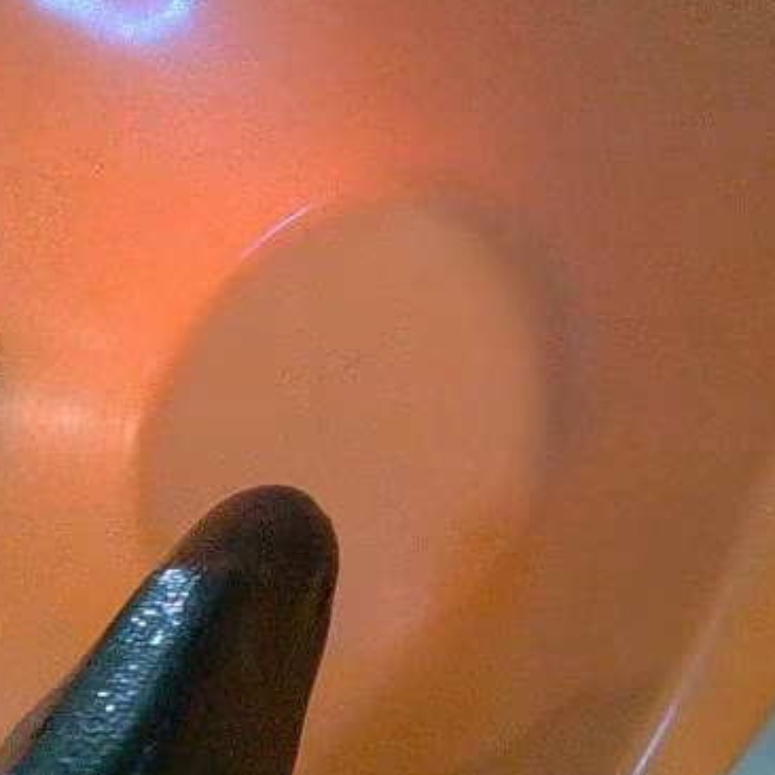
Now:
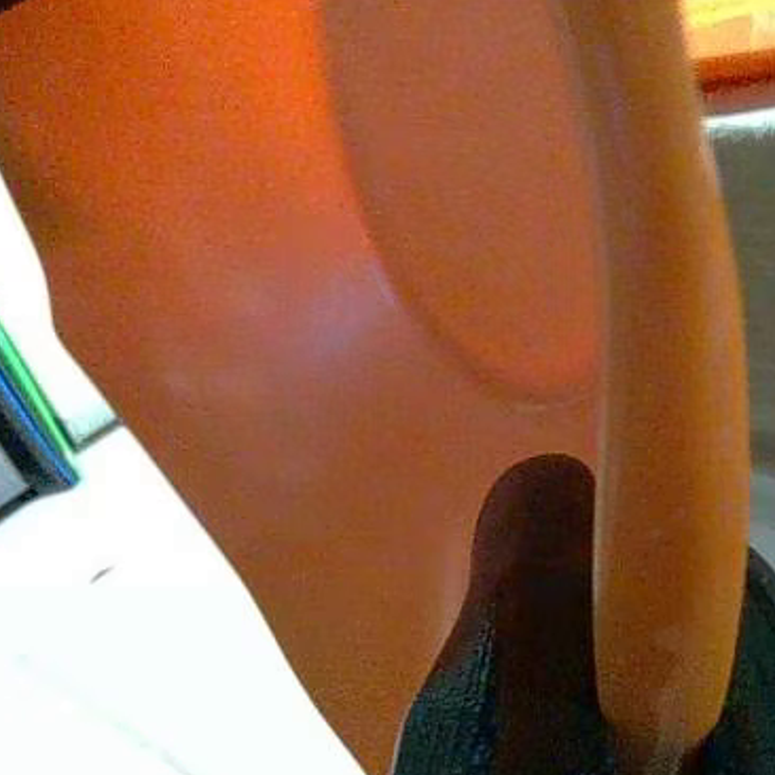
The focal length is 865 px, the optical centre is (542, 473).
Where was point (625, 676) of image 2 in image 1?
moved
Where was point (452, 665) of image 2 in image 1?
on the gripper
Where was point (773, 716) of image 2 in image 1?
on the gripper
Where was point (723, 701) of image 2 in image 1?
on the gripper
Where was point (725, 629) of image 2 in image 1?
on the gripper
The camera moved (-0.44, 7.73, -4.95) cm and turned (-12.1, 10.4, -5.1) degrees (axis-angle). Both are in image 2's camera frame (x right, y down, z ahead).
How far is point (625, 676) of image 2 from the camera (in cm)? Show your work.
In image 1: it moved, so can't triangulate
Estimated depth ≈ 6.1 cm
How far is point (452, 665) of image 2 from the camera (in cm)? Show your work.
In image 1: it moves with the camera, so can't triangulate
Estimated depth ≈ 6.5 cm
